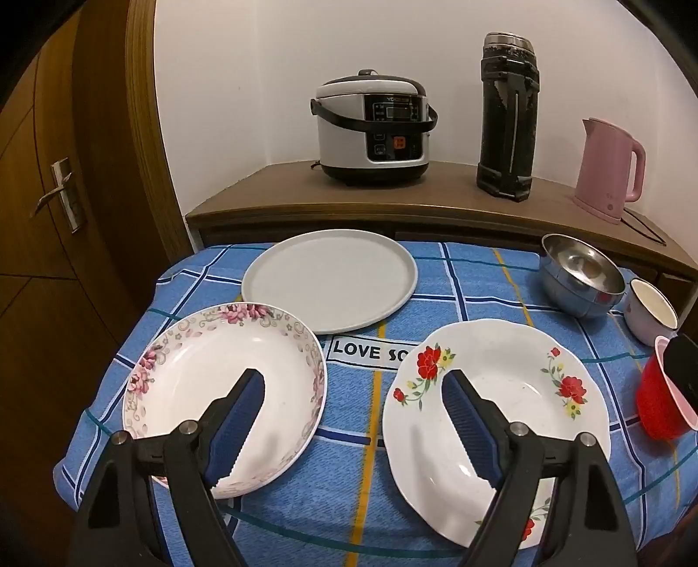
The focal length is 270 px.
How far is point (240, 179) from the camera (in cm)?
58.3
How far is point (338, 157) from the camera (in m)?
0.41
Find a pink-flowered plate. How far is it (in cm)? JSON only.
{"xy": [192, 365], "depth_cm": 20.8}
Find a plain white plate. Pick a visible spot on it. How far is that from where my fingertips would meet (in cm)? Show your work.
Where the fingertips would meet: pixel (350, 370), depth ≈ 13.1 cm
Plain white plate: pixel (343, 280), depth ≈ 29.9 cm
Forward = object depth − fingertip depth = 29.9 − 13.1 = 16.8 cm
Right of the fingertips ≈ -0.9 cm
Down from the fingertips ≈ -5.7 cm
Total distance = √(forward² + right² + down²) = √(16.8² + (-0.9)² + (-5.7)²) = 17.8 cm
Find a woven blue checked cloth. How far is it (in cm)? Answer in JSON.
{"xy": [338, 508], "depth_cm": 12.5}
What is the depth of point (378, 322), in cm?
25.2
